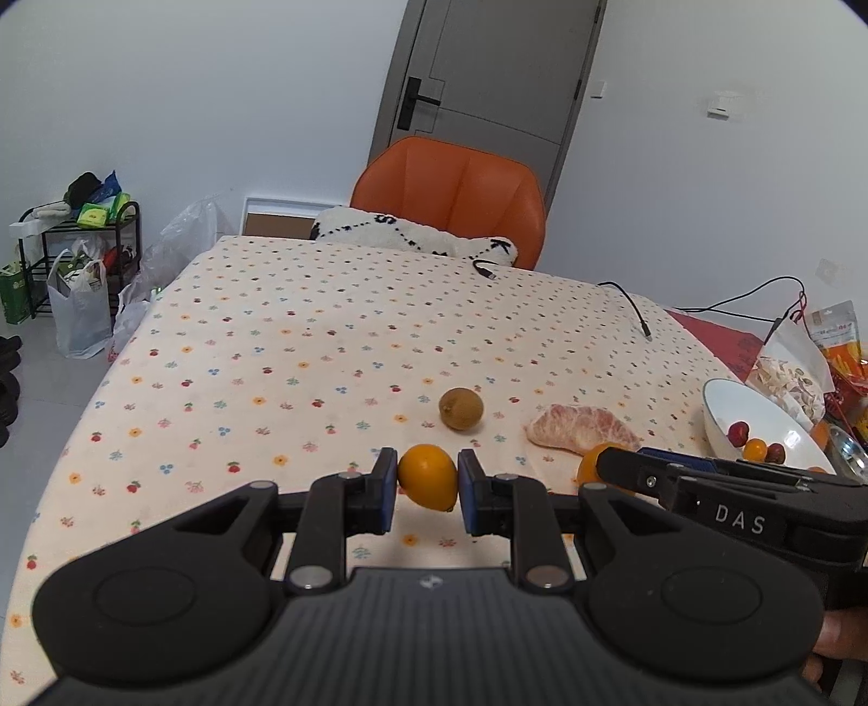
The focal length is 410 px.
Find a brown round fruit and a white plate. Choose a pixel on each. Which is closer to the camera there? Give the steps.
Brown round fruit: at (462, 408), depth ≈ 24.9 cm
White plate: at (731, 403), depth ≈ 34.0 cm
Depths: 24.9 < 34.0
Answer: brown round fruit
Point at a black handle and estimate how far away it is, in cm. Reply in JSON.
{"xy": [411, 94], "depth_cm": 140.3}
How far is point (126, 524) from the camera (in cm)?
13.8
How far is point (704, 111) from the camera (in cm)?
90.2
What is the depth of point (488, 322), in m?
0.41
